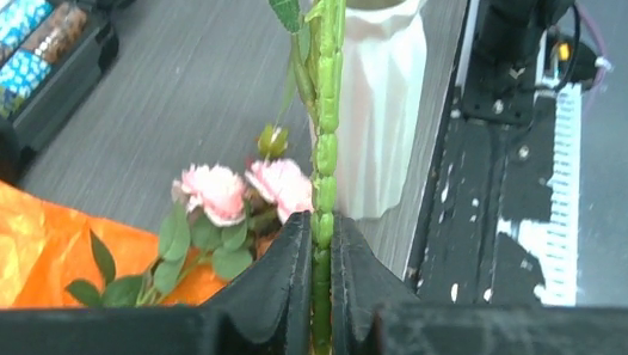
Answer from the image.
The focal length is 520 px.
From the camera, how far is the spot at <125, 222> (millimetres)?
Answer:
484 millimetres
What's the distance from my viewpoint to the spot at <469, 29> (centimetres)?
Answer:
57.7 centimetres
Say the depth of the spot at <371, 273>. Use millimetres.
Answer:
99 millimetres
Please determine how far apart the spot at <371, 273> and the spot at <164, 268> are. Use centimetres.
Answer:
35.5 centimetres
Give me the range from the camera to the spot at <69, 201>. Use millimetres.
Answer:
498 millimetres
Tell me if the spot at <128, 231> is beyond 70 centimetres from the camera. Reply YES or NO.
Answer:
NO
